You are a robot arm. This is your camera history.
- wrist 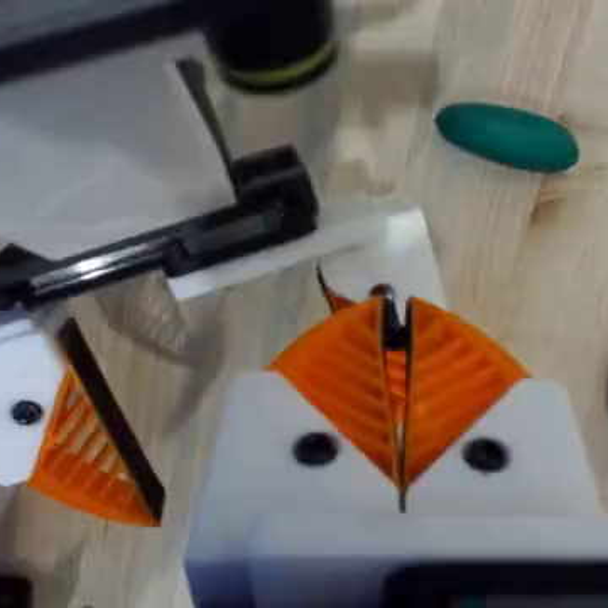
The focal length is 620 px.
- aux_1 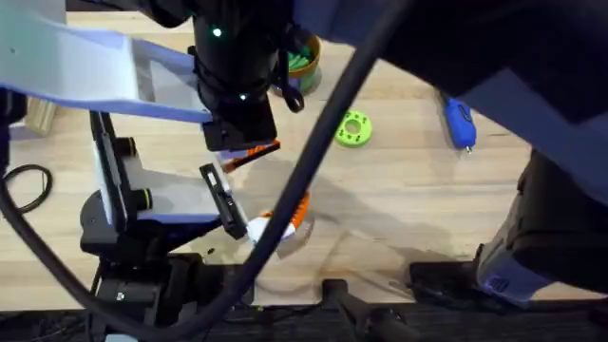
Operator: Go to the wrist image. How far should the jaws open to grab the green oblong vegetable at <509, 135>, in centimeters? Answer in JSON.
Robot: {"result_cm": 3.2}
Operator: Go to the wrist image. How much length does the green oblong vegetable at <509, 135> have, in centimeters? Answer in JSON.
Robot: {"result_cm": 8.9}
